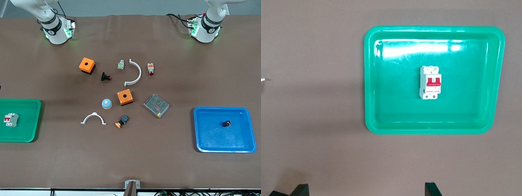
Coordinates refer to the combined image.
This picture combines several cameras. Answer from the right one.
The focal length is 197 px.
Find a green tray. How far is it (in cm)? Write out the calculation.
Position in the image: (379, 120)
Endpoints: (364, 80), (499, 80)
Size in pixels = 499 - 364 = 135 px
Real size: about 33.4 cm
Distance = focal length * real size / size in pixels = 197 * 33.4 / 135 = 48.7 cm
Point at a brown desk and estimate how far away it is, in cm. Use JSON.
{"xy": [318, 53], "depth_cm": 49.1}
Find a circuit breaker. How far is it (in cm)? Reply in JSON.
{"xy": [430, 83], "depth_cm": 44.3}
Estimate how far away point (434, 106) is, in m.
0.52
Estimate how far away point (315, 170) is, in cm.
57.0
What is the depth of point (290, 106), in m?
0.52
